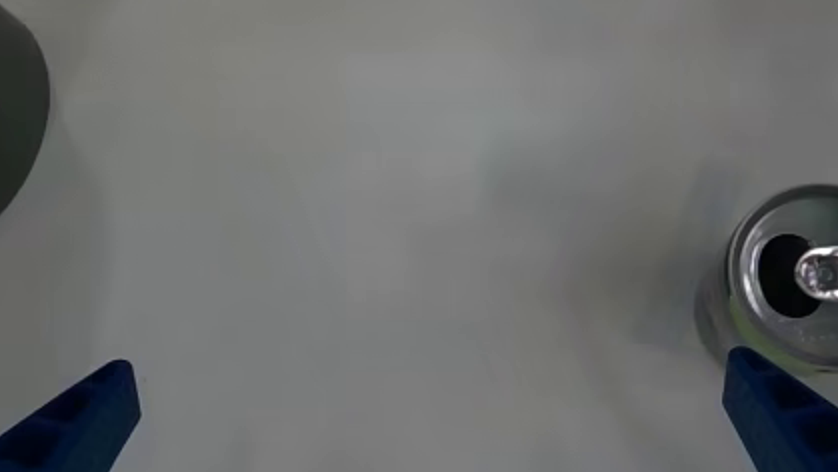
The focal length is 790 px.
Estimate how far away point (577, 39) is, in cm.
36.6
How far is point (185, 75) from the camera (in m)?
0.41
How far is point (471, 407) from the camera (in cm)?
32.7
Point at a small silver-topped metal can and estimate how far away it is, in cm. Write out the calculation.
Location: (801, 279)
Edge pixels: (809, 187), (809, 371)
Span in pixels = 371 − 187 = 184 px
Actual span ≈ 5.2 cm
Depth = focal length × actual span / span in pixels = 790 × 5.2 / 184 = 22.3 cm
